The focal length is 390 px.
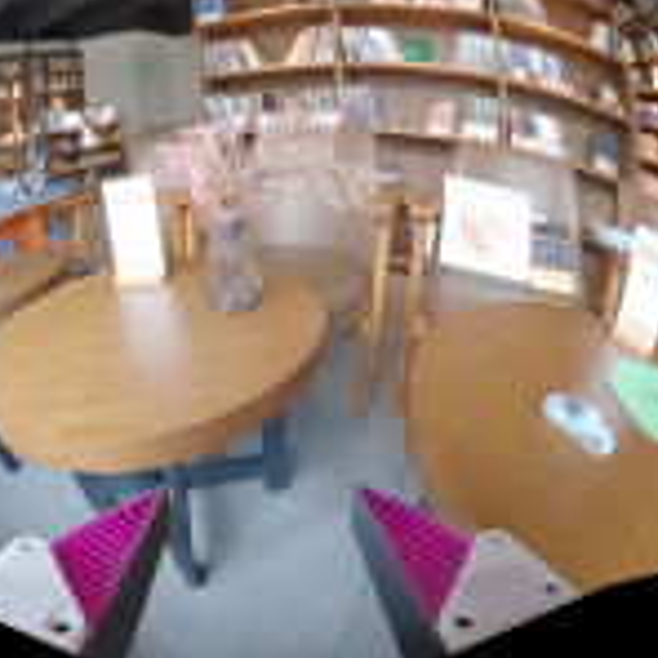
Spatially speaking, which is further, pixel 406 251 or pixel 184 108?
pixel 184 108

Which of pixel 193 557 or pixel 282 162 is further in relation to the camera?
pixel 193 557

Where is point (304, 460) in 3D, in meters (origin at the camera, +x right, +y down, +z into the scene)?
(-0.060, 0.363, 1.041)

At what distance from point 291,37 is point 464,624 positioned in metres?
2.614

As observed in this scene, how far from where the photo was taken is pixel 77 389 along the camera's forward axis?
404 millimetres

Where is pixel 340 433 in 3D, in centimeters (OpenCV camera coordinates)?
(3.9, 31.2, 114.6)

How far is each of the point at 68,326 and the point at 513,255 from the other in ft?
3.757

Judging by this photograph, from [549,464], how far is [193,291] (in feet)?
2.041

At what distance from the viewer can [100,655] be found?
0.051 metres

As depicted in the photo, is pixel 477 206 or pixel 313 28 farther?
pixel 313 28

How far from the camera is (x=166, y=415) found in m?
0.379

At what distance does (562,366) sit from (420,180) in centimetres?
195.4

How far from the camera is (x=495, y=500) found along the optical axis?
1.013ft

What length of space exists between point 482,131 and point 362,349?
4.377ft

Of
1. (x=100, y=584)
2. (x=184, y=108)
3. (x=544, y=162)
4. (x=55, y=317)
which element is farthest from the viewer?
(x=184, y=108)

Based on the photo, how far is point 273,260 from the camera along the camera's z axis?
115.1cm

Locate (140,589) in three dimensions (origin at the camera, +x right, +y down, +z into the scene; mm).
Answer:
(-55, 81, 89)

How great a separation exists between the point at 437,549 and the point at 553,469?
1.051ft

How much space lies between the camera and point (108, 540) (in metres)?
0.094

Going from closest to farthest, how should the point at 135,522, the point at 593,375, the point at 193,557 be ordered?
the point at 135,522
the point at 593,375
the point at 193,557

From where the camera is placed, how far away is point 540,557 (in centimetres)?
24.9

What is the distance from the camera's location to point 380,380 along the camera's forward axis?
139.3cm

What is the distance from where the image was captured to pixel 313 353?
0.510 m
